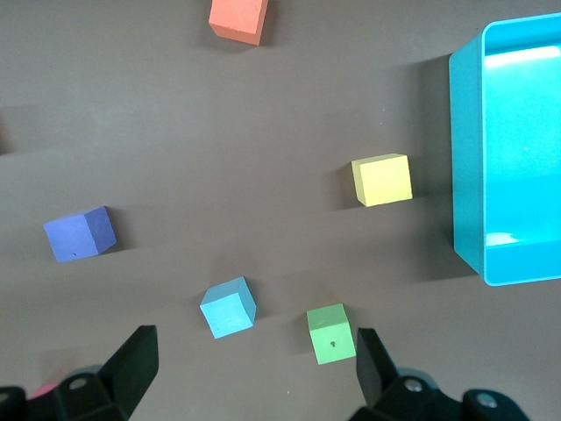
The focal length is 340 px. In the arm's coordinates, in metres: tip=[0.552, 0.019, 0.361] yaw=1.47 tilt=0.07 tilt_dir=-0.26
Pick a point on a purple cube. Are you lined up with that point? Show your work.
Purple cube: at (82, 234)
Going straight down, the gripper lands at: (275, 206)
Error right in the picture ≈ -0.270 m
Error up in the picture ≈ -0.027 m
Picture right, in the arm's axes = (cos(yaw), sin(yaw)) = (cos(1.47), sin(1.47)) = (0.101, 0.995)
Picture up, in the arm's axes = (-sin(yaw), cos(yaw)) = (-0.995, 0.101)
Move = error right × picture right + error up × picture up = -0.270 × (0.101, 0.995) + (-0.027) × (-0.995, 0.101) = (0.000, -0.271) m
New position = tip + move = (0.552, 0.019) + (0.000, -0.271) = (0.552, -0.252) m
Distance to move = √(0.000² + (-0.271)²) = 0.271 m
Lined up (within 0.02 m)? 0.271 ≥ 0.02, so no
